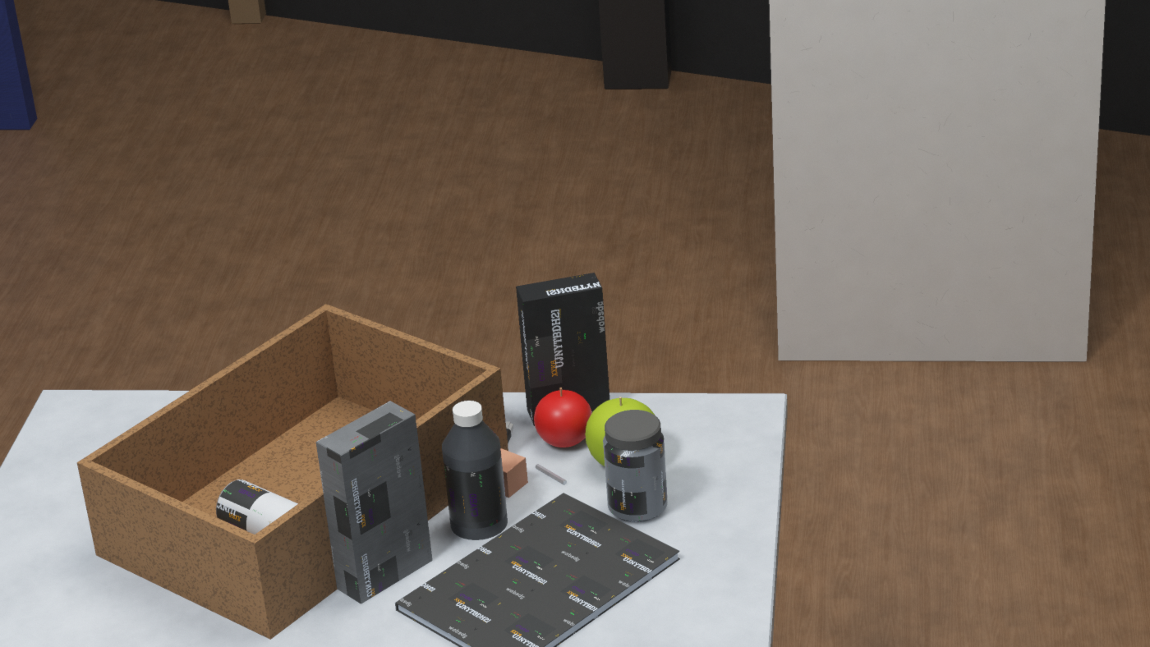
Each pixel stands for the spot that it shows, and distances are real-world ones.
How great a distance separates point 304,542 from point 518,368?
1.901m

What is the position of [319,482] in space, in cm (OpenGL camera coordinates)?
(-28.1, -17.5, -265.0)

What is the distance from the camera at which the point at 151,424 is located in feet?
8.405

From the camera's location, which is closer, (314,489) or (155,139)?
(314,489)

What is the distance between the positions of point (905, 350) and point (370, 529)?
1966mm

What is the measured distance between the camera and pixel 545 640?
237.3 centimetres

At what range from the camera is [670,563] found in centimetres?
248.3

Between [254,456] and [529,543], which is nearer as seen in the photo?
[529,543]

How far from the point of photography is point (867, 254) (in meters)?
4.136

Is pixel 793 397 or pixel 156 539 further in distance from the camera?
pixel 793 397

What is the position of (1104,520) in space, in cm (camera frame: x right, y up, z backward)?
(83.7, -31.2, -380.3)

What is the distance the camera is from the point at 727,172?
4.902m

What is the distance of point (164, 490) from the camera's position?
260.7 centimetres

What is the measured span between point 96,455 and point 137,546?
0.105 metres

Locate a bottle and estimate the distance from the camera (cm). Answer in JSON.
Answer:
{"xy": [474, 475], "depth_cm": 250.1}

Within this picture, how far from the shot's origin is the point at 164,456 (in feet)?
8.503

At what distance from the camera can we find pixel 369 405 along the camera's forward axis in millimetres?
2769

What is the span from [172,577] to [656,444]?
52.1cm
